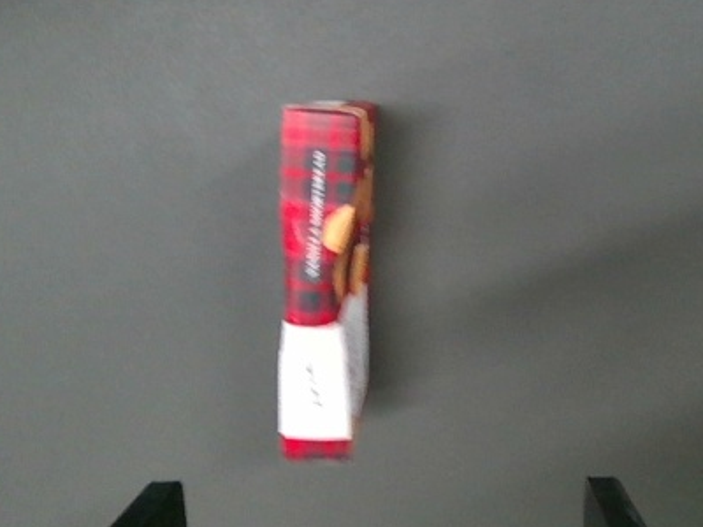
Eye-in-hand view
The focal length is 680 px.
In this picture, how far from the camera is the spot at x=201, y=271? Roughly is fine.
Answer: 50 centimeters
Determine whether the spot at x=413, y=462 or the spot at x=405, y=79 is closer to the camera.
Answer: the spot at x=405, y=79
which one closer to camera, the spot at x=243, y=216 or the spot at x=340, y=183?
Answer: the spot at x=340, y=183
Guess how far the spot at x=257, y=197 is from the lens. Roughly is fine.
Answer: 48 centimeters
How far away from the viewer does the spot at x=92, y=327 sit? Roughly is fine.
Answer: 52 centimeters
